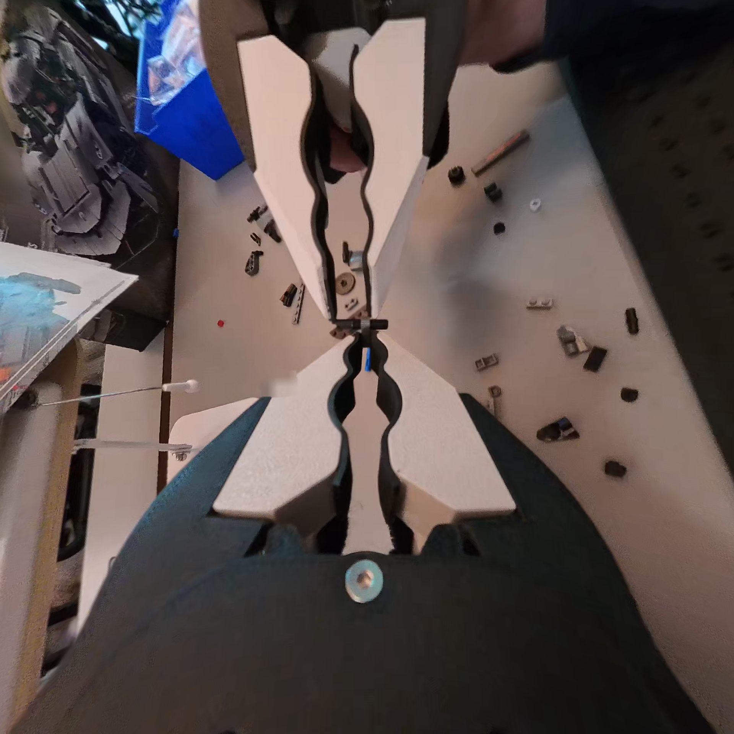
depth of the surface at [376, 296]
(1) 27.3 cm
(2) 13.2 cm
(2) 13.2 cm
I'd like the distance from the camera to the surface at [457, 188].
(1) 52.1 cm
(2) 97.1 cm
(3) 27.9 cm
(3) 27.9 cm
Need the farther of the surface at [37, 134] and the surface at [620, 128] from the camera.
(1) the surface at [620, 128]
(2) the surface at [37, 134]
(2) the surface at [37, 134]
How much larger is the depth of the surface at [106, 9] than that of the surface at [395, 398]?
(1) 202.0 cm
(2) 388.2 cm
(1) 202.0 cm
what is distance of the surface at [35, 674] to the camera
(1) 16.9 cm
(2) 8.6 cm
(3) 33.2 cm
(1) 16.9 cm
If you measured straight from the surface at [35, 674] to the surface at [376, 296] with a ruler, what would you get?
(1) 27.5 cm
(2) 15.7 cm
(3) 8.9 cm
(1) 27.5 cm
